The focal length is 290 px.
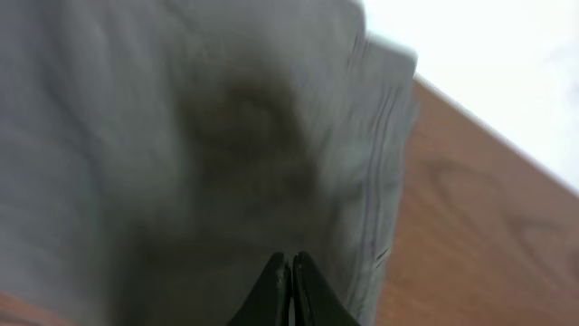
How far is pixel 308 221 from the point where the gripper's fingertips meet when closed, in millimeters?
91

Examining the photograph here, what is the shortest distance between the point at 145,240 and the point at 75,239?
0.03 meters

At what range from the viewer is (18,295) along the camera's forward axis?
0.13 metres

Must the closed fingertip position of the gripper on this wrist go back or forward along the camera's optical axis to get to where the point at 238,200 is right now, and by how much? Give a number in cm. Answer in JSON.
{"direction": "forward", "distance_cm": 7.7}

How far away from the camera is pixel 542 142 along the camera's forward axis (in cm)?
32.4

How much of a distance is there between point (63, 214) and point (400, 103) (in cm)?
23.8

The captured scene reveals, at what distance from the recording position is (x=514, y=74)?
27.2 centimetres

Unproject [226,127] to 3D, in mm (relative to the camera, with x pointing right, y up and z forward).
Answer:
(-39, 22, 178)

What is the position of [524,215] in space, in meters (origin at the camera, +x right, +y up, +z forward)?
(0.249, -0.056, 0.312)

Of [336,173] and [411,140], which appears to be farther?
[411,140]

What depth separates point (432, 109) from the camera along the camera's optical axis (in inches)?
12.13

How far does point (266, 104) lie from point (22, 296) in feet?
0.50

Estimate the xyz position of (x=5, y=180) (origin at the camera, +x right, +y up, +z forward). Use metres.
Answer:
(-0.126, -0.007, 0.128)

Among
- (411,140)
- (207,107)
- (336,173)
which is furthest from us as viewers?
(411,140)

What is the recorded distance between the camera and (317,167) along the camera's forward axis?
0.20m

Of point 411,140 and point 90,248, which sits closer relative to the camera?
point 90,248

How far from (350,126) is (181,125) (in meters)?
0.12

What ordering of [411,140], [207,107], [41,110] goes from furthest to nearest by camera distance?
[411,140]
[207,107]
[41,110]

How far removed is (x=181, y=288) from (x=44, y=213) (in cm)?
7.2

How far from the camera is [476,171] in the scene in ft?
0.99

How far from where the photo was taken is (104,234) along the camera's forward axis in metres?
0.14

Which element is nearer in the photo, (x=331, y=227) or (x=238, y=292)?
(x=238, y=292)

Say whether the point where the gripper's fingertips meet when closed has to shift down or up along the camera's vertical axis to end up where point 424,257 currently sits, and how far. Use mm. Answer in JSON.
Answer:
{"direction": "down", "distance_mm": 41}

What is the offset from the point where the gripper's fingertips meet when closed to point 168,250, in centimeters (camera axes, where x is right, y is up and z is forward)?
(-6.2, -1.1, 5.5)

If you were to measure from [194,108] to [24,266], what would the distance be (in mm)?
107

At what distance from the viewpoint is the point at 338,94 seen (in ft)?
0.72

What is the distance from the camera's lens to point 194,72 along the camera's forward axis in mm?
169
